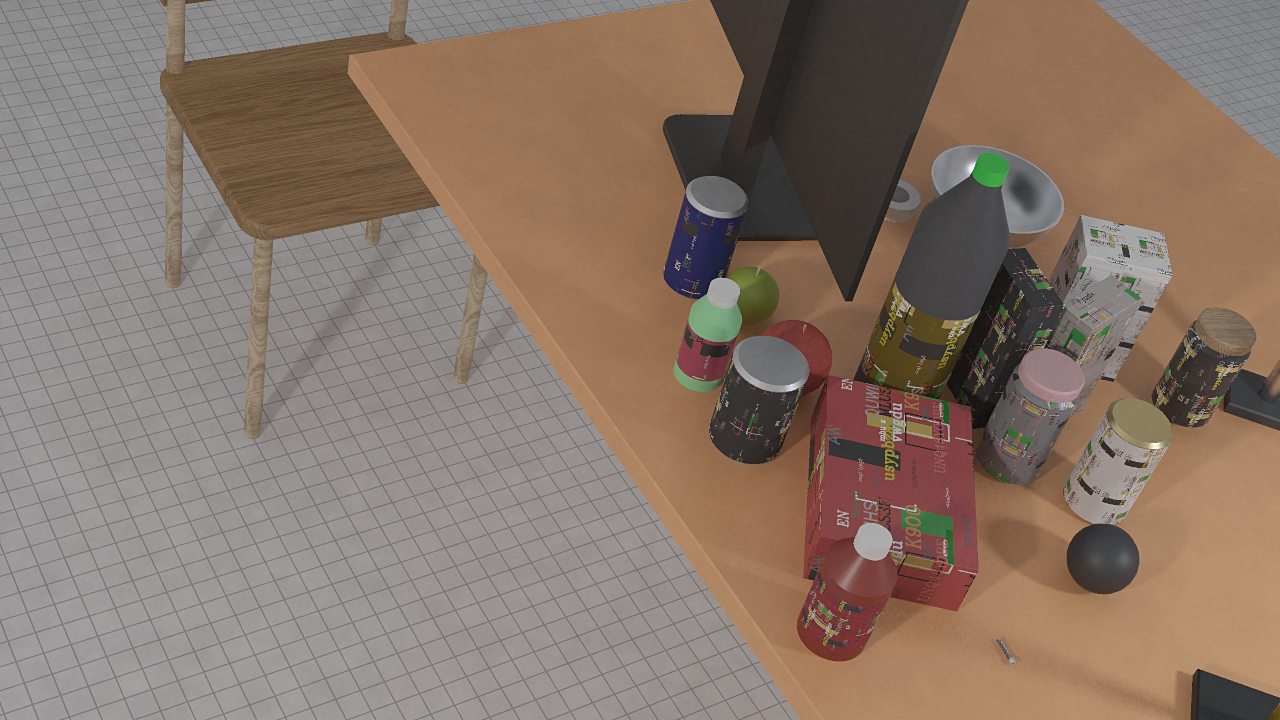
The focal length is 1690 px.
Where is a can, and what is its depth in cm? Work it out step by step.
Pixel: (705, 235)
Endpoints: (685, 297), (723, 178)
Span in the image = √((723 − 685)² + (297 − 178)²) = 125 px
Physical span ≈ 13.3 cm
Distance = focal length × physical span / span in the image = 1690 × 13.3 / 125 = 179.8 cm
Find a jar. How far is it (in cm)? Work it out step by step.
Pixel: (1030, 416)
Endpoints: (999, 479), (1062, 353)
Span in the image = √((1062 − 999)² + (479 − 353)²) = 141 px
Physical span ≈ 14.2 cm
Distance = focal length × physical span / span in the image = 1690 × 14.2 / 141 = 170.2 cm
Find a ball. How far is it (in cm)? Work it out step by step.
Pixel: (1102, 558)
Endpoints: (1077, 533), (1128, 584)
Span in the image = √((1128 − 1077)² + (584 − 533)²) = 72 px
Physical span ≈ 6.5 cm
Distance = focal length × physical span / span in the image = 1690 × 6.5 / 72 = 152.6 cm
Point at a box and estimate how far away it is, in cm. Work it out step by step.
Pixel: (895, 485)
Endpoints: (808, 474), (975, 511)
Span in the image = √((975 − 808)² + (511 − 474)²) = 171 px
Physical span ≈ 15.9 cm
Distance = focal length × physical span / span in the image = 1690 × 15.9 / 171 = 157.1 cm
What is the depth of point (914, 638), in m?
1.52
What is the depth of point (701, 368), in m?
1.67
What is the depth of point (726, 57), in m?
2.14
